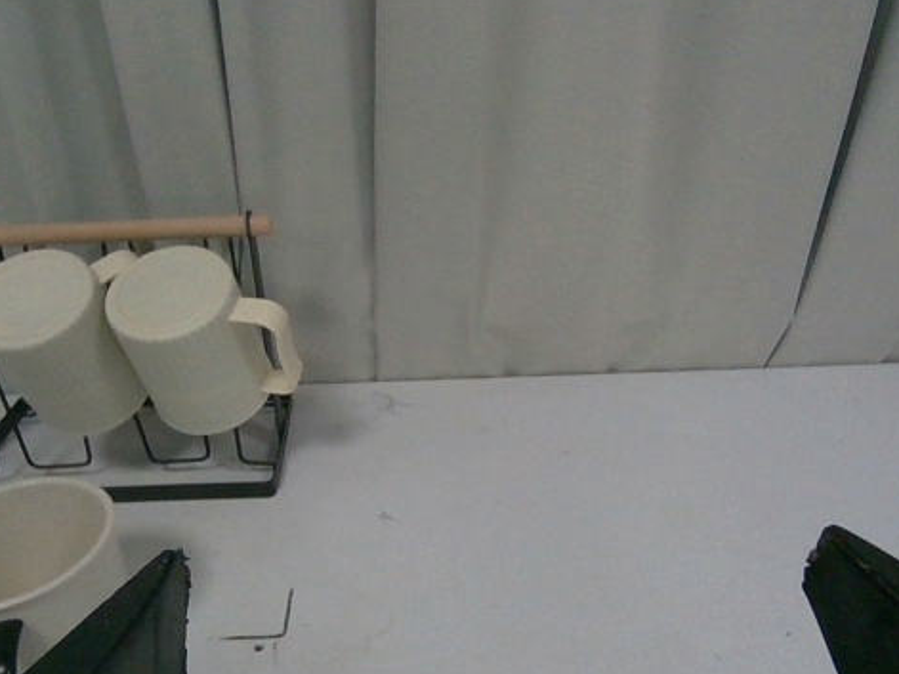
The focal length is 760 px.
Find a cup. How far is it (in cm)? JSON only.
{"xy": [186, 327], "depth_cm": 42.0}
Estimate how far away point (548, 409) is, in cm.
60.8
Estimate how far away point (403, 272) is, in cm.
57.9
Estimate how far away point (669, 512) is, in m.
0.499
